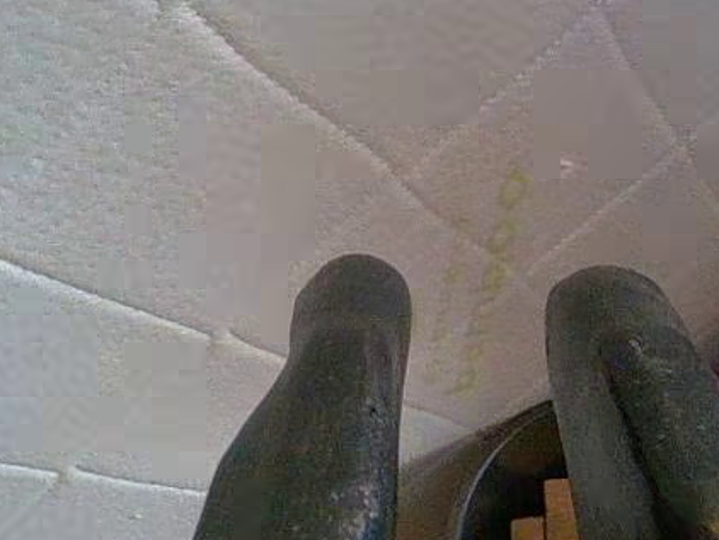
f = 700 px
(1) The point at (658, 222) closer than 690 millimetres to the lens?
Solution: Yes
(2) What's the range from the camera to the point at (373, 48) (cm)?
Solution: 22.5 centimetres
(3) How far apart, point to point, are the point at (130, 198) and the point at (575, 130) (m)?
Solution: 0.174 metres
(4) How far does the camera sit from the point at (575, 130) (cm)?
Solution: 28.0 centimetres
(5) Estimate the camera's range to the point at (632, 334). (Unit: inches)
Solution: 3.0 inches
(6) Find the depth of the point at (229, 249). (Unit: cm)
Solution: 27.2 centimetres
